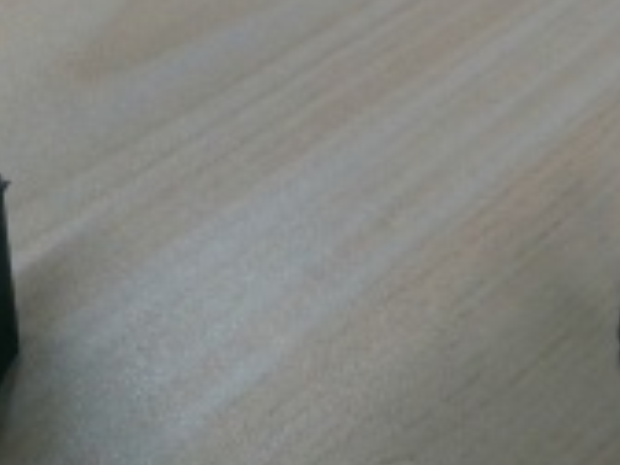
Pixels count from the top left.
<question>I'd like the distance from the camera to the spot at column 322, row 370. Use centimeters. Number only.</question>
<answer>10.7</answer>
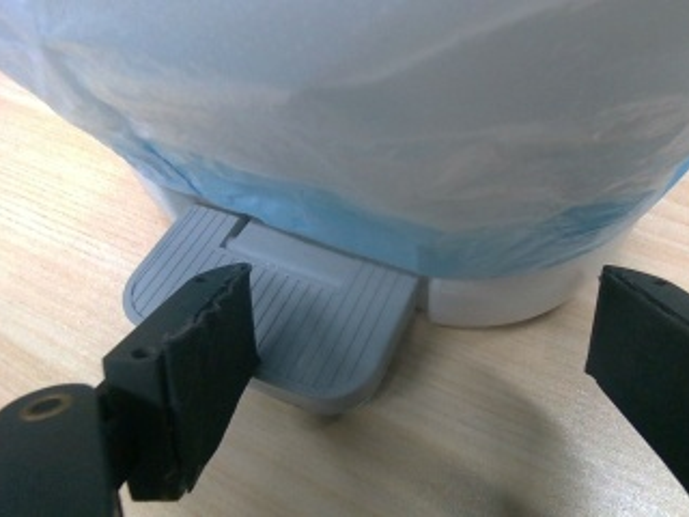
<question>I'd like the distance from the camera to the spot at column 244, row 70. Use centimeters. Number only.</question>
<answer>5.5</answer>
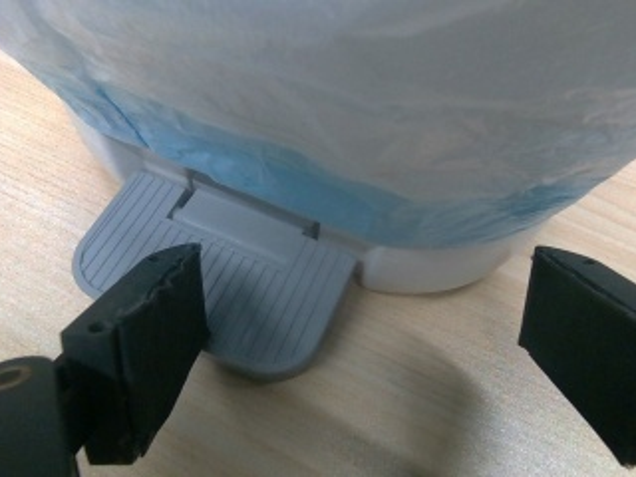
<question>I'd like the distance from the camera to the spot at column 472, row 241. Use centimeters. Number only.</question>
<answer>9.5</answer>
